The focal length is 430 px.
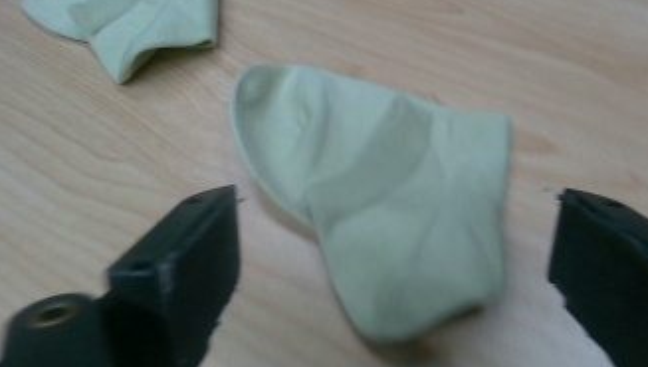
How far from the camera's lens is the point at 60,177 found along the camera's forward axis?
7.54 inches

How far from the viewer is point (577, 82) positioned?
0.190 m

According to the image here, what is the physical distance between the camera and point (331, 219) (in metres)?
0.168

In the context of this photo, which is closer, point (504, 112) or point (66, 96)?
point (504, 112)

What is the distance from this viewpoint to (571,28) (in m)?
0.208

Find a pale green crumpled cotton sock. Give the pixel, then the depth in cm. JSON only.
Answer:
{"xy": [389, 217], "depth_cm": 16.5}

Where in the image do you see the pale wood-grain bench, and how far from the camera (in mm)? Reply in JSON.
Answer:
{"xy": [629, 58], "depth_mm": 194}

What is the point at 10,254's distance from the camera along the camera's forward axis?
17.5 centimetres

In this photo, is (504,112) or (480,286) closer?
(480,286)

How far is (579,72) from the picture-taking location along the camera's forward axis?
193 millimetres

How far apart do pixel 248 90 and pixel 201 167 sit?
44 millimetres

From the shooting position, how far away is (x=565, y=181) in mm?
165

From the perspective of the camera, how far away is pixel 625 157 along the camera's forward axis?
168 mm

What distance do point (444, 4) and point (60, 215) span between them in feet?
0.678

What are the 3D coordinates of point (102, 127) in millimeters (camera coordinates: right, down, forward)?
(-101, -25, 204)

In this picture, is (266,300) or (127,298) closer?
(127,298)

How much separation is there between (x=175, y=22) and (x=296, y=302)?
15.1cm

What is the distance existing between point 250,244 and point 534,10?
184 mm

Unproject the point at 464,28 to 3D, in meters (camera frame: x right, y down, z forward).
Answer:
(0.071, -0.078, 0.215)
